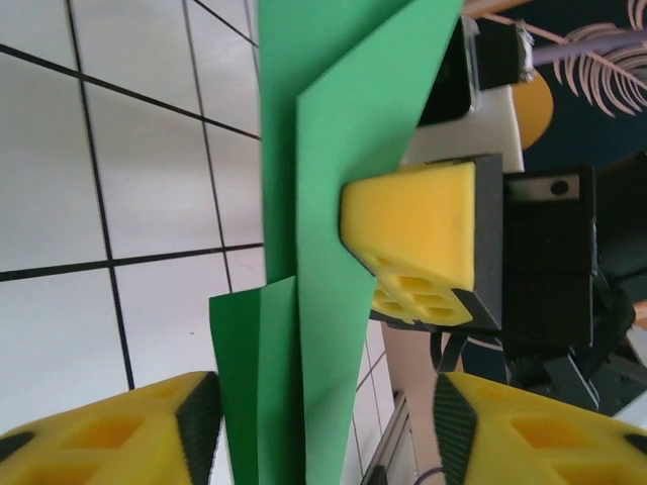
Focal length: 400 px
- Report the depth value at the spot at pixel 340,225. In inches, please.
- Estimated at 3.9 inches.
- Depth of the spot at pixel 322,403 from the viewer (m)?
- That's 0.095 metres.
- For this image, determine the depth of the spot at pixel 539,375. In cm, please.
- The spot at pixel 539,375 sits about 21.4 centimetres away.
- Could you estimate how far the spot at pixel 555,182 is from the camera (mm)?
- I'd estimate 154 millimetres.
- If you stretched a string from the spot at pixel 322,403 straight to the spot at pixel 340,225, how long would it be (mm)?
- roughly 43 millimetres
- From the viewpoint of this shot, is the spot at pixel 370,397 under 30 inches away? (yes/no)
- yes
